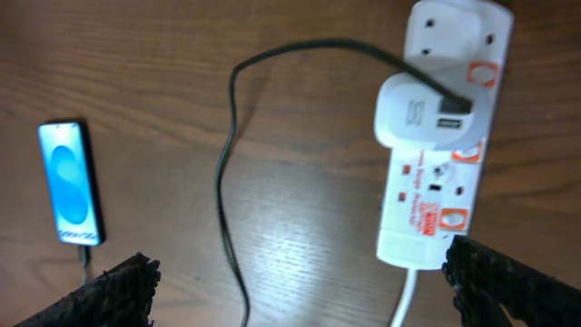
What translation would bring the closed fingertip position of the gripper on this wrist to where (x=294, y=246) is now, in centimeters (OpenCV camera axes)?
(0.7, 5.1, 20.3)

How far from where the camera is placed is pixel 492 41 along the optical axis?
0.199 m

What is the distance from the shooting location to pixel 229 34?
0.918 feet

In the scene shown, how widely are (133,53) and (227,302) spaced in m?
0.294

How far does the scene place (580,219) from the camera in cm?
22.3

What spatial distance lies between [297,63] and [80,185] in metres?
0.305

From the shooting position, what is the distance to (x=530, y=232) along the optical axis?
0.234 metres

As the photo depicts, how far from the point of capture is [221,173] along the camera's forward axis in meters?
0.308

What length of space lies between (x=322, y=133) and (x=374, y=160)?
2.03 inches

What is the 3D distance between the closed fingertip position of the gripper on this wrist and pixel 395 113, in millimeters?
139

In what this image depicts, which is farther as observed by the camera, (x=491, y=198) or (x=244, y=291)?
(x=244, y=291)

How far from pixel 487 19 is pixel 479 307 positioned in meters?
0.195

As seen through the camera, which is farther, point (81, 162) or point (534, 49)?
point (81, 162)

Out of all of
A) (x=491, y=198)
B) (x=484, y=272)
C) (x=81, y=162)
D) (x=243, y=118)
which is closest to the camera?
(x=484, y=272)

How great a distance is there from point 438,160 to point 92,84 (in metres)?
0.371

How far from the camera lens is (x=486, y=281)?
0.075m

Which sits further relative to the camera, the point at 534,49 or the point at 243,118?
the point at 243,118

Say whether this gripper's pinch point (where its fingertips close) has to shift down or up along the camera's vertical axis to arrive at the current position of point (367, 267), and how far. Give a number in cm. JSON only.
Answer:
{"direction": "down", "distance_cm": 6.5}

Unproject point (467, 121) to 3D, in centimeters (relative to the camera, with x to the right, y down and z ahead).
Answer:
(11.1, -2.5, 18.2)

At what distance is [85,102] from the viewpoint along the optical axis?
347 millimetres

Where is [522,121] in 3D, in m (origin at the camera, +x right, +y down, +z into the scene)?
(0.179, -0.031, 0.223)

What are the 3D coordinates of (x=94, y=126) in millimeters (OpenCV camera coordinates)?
(-230, -42, 349)

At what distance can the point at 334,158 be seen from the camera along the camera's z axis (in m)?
0.270

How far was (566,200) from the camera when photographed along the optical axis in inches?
8.78

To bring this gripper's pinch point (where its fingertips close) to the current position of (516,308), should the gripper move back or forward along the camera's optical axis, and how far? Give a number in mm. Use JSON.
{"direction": "back", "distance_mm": 28}

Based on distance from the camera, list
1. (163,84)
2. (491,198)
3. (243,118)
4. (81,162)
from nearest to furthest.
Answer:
(491,198) → (243,118) → (163,84) → (81,162)

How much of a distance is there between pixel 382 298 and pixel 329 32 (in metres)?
0.249
